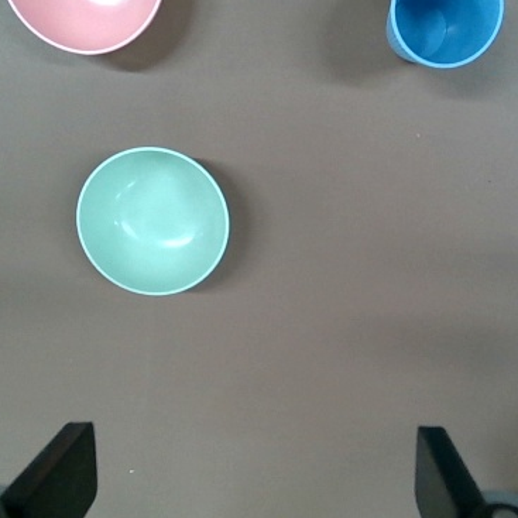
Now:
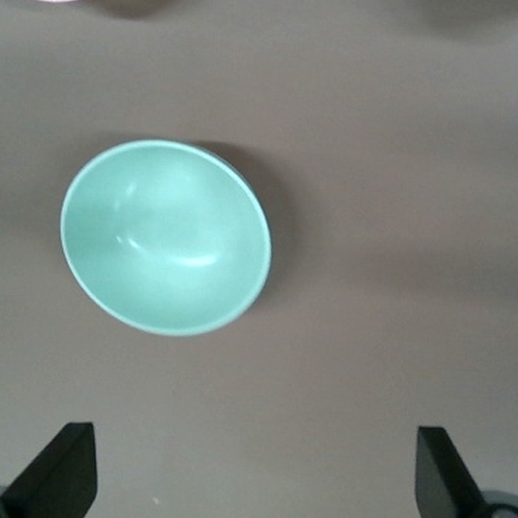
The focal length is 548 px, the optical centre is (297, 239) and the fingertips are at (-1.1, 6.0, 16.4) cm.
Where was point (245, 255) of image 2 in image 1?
[211, 234]
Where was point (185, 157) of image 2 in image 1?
[171, 160]
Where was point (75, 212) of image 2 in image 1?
[89, 198]
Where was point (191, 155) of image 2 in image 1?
[175, 158]
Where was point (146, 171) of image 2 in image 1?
[141, 171]
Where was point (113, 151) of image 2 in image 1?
[120, 154]
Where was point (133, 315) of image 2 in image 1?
[126, 278]
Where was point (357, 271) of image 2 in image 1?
[294, 253]
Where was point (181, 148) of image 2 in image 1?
[168, 153]
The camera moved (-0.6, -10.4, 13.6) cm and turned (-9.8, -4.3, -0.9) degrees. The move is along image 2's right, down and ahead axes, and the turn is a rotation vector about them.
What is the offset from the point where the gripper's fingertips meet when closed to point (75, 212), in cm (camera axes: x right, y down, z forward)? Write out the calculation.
Same point in image 1: (89, 198)
Lens distortion: small
With the camera's turn undone = (89, 198) rotated by (9.8, 4.3, 0.9) degrees = (131, 101)
Disparity in y = 101 - 212 = -111 px
Pixels from centre = 101 - 239 = -138 px
Depth = (focal length × move down - pixels from centre × move ahead) / disparity = (548 × (-10.4) - (-138) × 13.6) / (-111) = (-5699.2 - (-1876.8)) / (-111) = -3822.4 / (-111) = 34.4 cm
Right of the camera = (x - centre x) × depth / focal length = (75 - 297) × 34.4 / 548 = -13.9 cm
Down from the camera = (y - centre y) × depth / focal length = (212 - 239) × 34.4 / 548 = -1.7 cm
Offset = (right, down, depth) - fingertips = (-13.9, -1.7, 34.4) - (-1.1, 6.0, 16.4) = (-12.8, -7.7, 18.0) cm
Is that point where the fingertips would close? no
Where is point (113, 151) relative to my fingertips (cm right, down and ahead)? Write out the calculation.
Same point in image 1: (120, 154)
Lens distortion: small
With the camera's turn undone = (120, 154) rotated by (9.8, 4.3, 0.9) degrees = (160, 55)
Disparity in y = 55 - 151 = -96 px
Pixels from centre = 55 - 239 = -184 px
Depth = (focal length × move down - pixels from centre × move ahead) / disparity = (548 × (-10.4) - (-184) × 13.6) / (-96) = (-5699.2 - (-2502.4)) / (-96) = -3196.8 / (-96) = 33.3 cm
Right of the camera = (x - centre x) × depth / focal length = (113 - 297) × 33.3 / 548 = -11.2 cm
Down from the camera = (y - centre y) × depth / focal length = (151 - 239) × 33.3 / 548 = -5.3 cm
Offset = (right, down, depth) - fingertips = (-11.2, -5.3, 33.3) - (-1.1, 6.0, 16.4) = (-10.1, -11.3, 16.9) cm
Is that point where the fingertips would close? no
